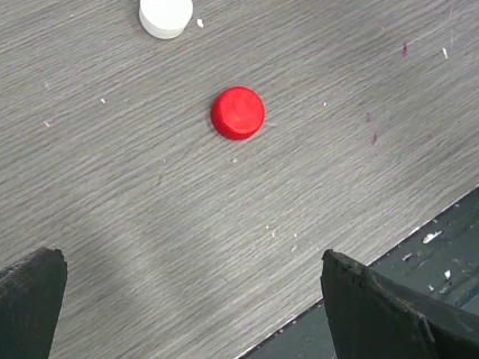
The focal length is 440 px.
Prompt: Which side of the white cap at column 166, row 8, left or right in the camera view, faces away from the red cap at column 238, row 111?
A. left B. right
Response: A

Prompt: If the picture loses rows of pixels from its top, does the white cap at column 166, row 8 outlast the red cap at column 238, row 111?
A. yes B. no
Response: B

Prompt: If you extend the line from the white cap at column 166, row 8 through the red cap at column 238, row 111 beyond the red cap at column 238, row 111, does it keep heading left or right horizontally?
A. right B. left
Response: A

